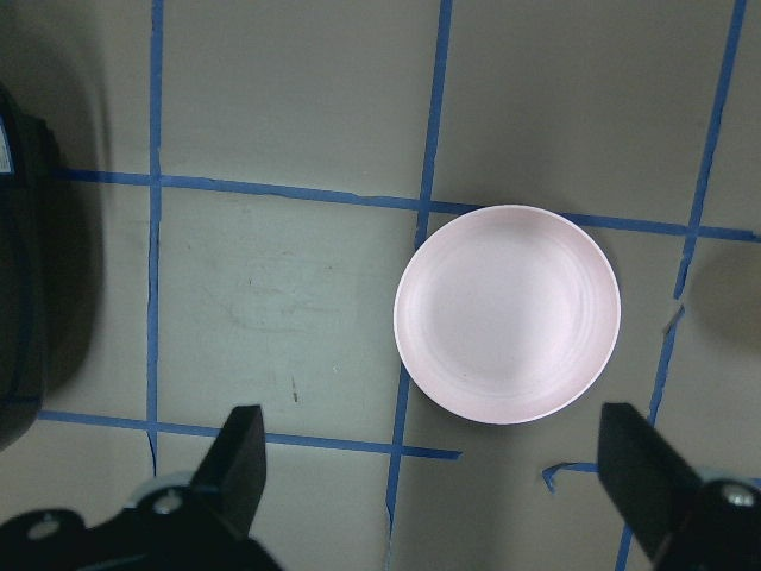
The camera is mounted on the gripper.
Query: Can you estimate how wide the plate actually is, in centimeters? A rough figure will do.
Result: Approximately 20 centimeters
